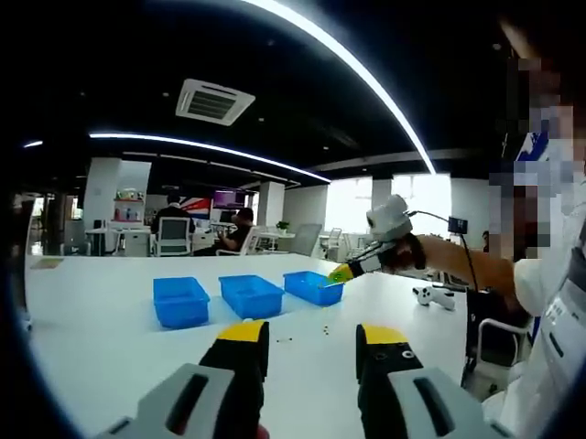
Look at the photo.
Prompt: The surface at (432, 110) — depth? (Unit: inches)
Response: 74.8 in.

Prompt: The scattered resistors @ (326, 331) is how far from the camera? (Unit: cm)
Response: 36.7 cm.

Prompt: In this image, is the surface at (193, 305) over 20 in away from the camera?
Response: Nope.

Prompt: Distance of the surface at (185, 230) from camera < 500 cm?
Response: Yep.

